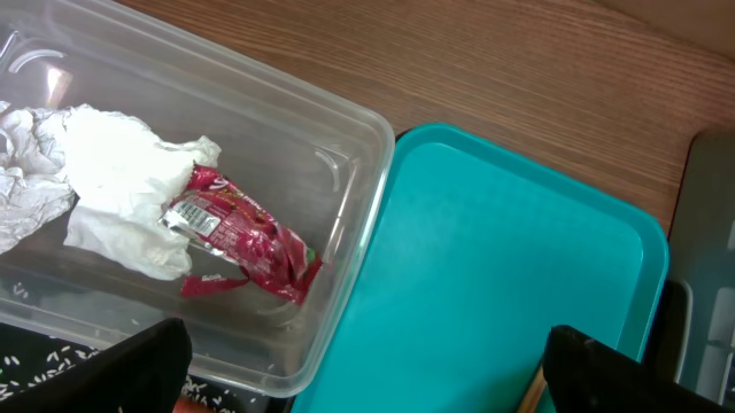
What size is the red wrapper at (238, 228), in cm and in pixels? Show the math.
True span ~ 12.0 cm
Edges: (184, 192), (312, 277)
Apparent span = sqrt((312 - 184)**2 + (277 - 192)**2) = 154 px
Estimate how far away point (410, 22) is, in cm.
35.2
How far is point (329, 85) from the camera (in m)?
0.337
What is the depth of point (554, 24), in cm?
37.6
